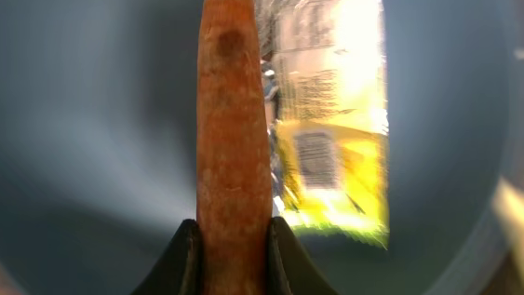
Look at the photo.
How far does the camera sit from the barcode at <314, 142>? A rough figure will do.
About 0.13 m.
